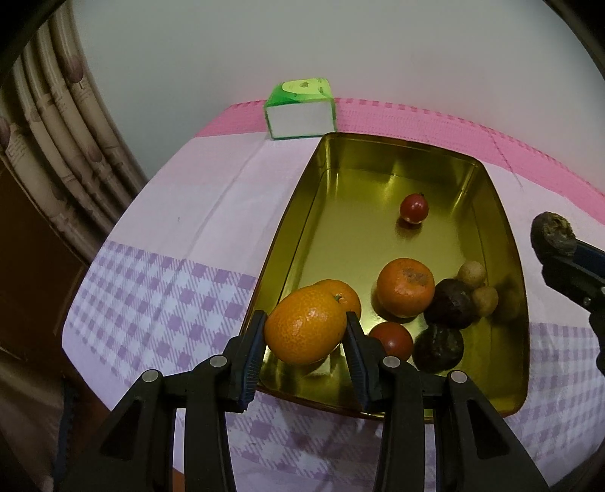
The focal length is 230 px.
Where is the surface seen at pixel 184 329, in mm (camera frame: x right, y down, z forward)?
(-100, 61, 170)

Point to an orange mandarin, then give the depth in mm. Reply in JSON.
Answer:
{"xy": [304, 329], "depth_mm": 95}

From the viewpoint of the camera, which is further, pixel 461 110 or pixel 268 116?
pixel 461 110

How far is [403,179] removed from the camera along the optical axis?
0.778 feet

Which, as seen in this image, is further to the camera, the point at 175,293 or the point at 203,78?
the point at 203,78

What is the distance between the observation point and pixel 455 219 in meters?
0.201

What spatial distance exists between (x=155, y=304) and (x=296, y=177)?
0.666 feet

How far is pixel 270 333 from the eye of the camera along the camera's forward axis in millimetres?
102

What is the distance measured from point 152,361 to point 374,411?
183 mm

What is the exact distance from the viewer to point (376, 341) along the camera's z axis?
92mm

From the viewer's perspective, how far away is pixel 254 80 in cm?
39.7

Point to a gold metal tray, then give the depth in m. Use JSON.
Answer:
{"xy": [303, 212], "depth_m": 0.196}

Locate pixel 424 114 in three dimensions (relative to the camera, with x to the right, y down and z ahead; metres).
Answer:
(0.228, -0.268, 0.338)

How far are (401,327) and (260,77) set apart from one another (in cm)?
52.5

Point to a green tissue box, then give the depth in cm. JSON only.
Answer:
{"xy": [301, 108], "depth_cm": 27.1}

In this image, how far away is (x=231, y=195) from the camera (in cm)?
25.4

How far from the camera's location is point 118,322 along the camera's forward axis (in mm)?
178

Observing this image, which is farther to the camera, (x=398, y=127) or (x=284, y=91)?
(x=398, y=127)

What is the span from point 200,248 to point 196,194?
93 mm

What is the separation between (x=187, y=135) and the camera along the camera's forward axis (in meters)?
0.566
